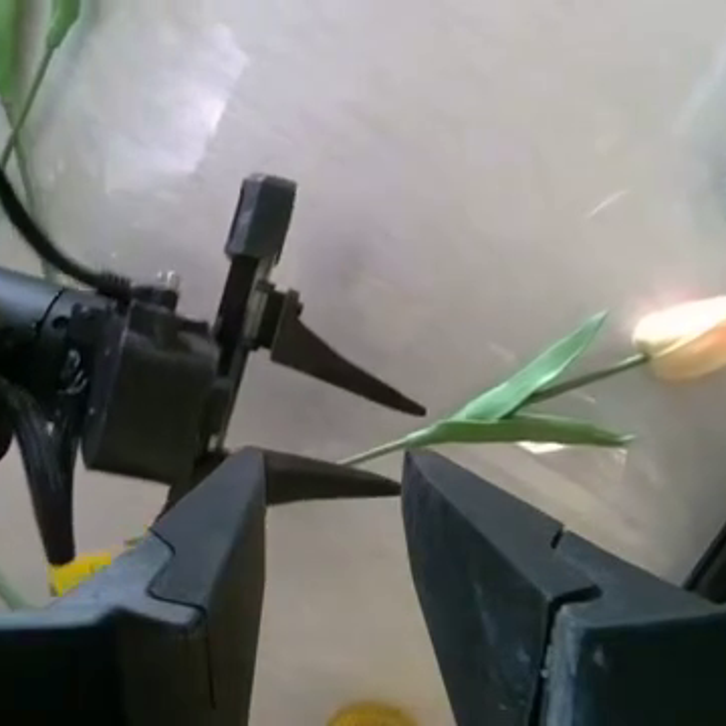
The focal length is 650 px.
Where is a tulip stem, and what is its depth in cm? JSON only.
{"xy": [557, 390], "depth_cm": 32.3}
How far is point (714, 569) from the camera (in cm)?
30.0
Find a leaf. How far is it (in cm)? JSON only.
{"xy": [503, 400], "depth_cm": 31.2}
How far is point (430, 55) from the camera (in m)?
0.332
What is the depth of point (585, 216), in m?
0.318
